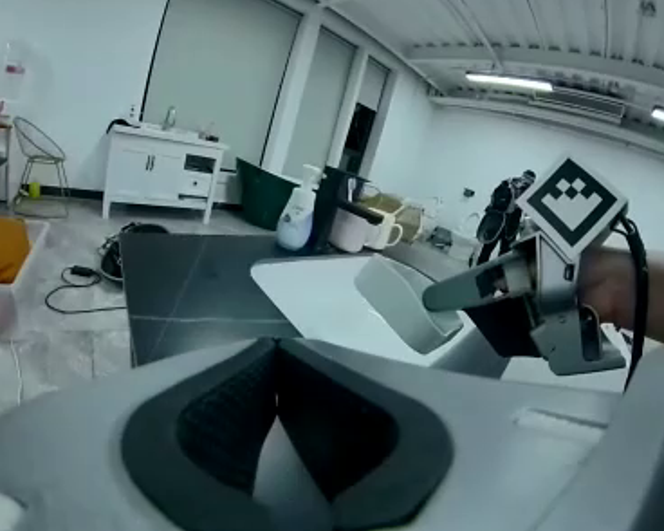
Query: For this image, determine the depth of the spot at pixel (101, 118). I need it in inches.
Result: 64.6 in.
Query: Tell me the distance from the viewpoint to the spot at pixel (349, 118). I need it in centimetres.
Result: 359.6 cm.
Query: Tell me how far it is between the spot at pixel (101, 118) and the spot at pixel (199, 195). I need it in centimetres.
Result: About 120.6 cm apart.
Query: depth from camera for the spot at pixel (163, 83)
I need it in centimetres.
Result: Estimated at 194.1 cm.
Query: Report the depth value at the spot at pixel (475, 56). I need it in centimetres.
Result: Its depth is about 282.6 cm.
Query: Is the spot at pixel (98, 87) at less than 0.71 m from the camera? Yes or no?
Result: No.
